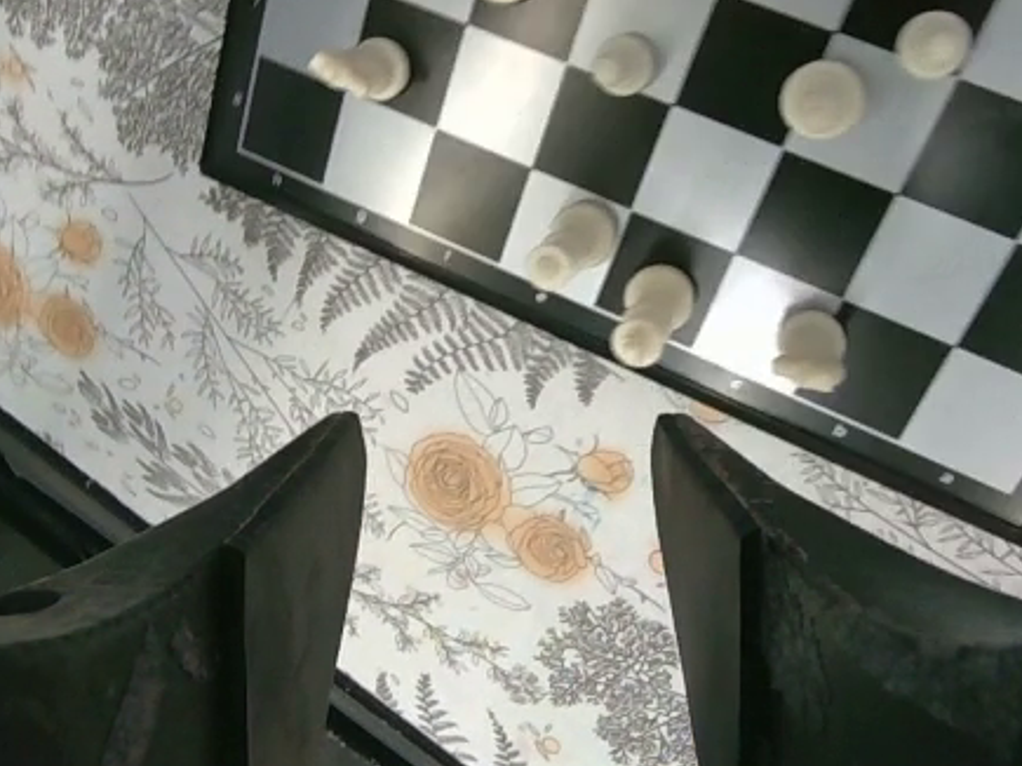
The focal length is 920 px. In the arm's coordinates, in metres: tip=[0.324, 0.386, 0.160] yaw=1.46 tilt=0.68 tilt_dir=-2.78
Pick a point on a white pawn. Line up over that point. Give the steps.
White pawn: at (656, 294)
Where the gripper would land: (655, 279)
Gap right in the picture ≈ 0.001 m
Gap up in the picture ≈ -0.004 m
Picture right, in the arm's axes = (cos(yaw), sin(yaw)) = (cos(1.46), sin(1.46)) = (0.111, 0.994)
Picture up, in the arm's axes = (-sin(yaw), cos(yaw)) = (-0.994, 0.111)
Move = gap right × picture right + gap up × picture up = 0.001 × (0.111, 0.994) + (-0.004) × (-0.994, 0.111) = (0.004, 0.001) m
Goal = tip + move = (0.324, 0.386) + (0.004, 0.001) = (0.328, 0.387) m
Length of the move = √(0.004² + 0.001²) = 0.004 m
Lined up to begin with (within 0.02 m)? 0.004 < 0.02, so yes
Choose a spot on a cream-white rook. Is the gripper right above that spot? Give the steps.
Cream-white rook: at (579, 243)
Where the gripper would land: (655, 279)
Gap right in the picture ≈ -0.022 m
Gap up in the picture ≈ 0.009 m
Picture right, in the arm's axes = (cos(yaw), sin(yaw)) = (cos(1.46), sin(1.46)) = (0.111, 0.994)
Picture up, in the arm's axes = (-sin(yaw), cos(yaw)) = (-0.994, 0.111)
Move = gap right × picture right + gap up × picture up = -0.022 × (0.111, 0.994) + 0.009 × (-0.994, 0.111) = (-0.011, -0.021) m
Goal = tip + move = (0.324, 0.386) + (-0.011, -0.021) = (0.313, 0.365) m
Length of the move = √((-0.011)² + (-0.021)²) = 0.024 m
Lined up (within 0.02 m)? 0.024 ≥ 0.02, so no
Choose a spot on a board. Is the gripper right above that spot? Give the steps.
Board: at (1011, 290)
Where the gripper would land: (655, 279)
Gap right in the picture ≈ 0.092 m
Gap up in the picture ≈ 0.001 m
Picture right, in the arm's axes = (cos(yaw), sin(yaw)) = (cos(1.46), sin(1.46)) = (0.111, 0.994)
Picture up, in the arm's axes = (-sin(yaw), cos(yaw)) = (-0.994, 0.111)
Move = gap right × picture right + gap up × picture up = 0.092 × (0.111, 0.994) + 0.001 × (-0.994, 0.111) = (0.009, 0.092) m
Goal = tip + move = (0.324, 0.386) + (0.009, 0.092) = (0.333, 0.478) m
Length of the move = √(0.009² + 0.092²) = 0.092 m
Lined up (within 0.02 m)? 0.092 ≥ 0.02, so no
